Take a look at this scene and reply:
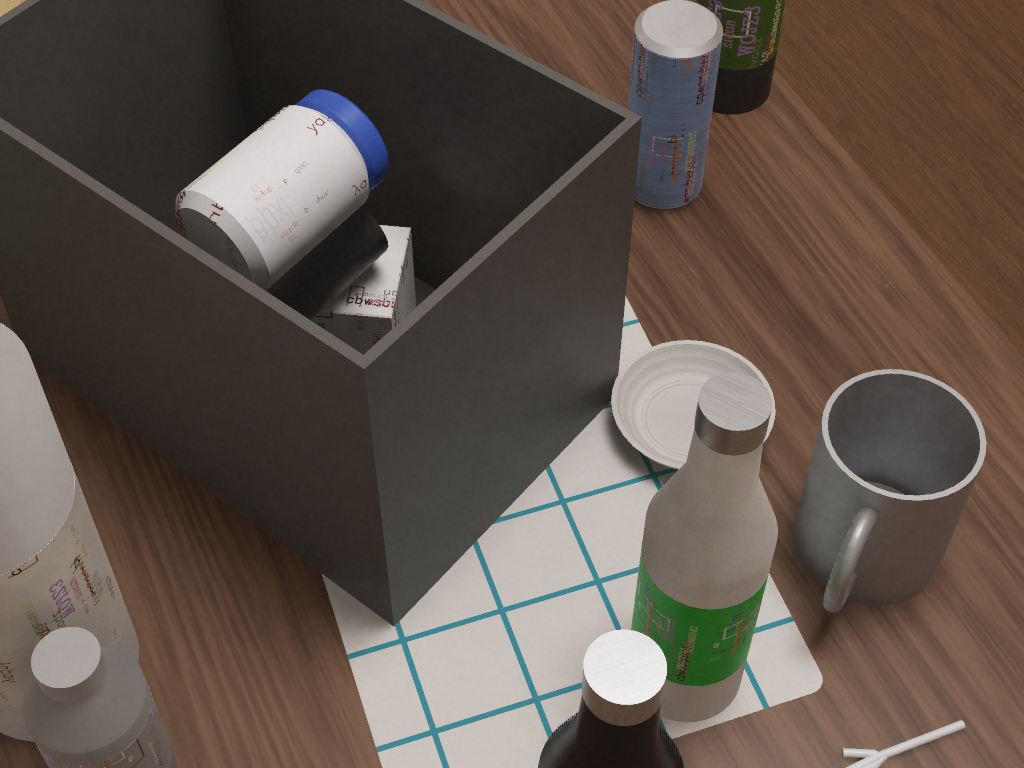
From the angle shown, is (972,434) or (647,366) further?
(647,366)

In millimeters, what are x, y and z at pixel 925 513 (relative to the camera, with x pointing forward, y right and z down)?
(767, 204, 64)

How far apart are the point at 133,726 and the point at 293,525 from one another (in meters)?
0.159

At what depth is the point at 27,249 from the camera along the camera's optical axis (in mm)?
824

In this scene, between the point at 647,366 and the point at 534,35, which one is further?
the point at 534,35

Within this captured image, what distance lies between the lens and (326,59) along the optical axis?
887 millimetres

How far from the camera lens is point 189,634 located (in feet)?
2.707

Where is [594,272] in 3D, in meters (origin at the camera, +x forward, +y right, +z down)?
(0.802, 0.043, -0.058)

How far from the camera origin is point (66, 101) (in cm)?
85.7

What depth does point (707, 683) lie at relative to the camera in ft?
2.500

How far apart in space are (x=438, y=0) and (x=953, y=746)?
0.655m

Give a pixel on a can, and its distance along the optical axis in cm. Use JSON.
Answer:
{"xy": [673, 99], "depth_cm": 94.0}

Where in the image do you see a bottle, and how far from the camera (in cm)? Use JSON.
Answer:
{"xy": [709, 551], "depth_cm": 67.7}

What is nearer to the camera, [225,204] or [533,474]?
[225,204]

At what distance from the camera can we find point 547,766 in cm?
62.1

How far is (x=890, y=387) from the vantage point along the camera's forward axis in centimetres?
81.4

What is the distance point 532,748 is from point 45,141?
0.423 metres

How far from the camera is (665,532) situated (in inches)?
27.04

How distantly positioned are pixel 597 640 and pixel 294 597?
1.029 ft
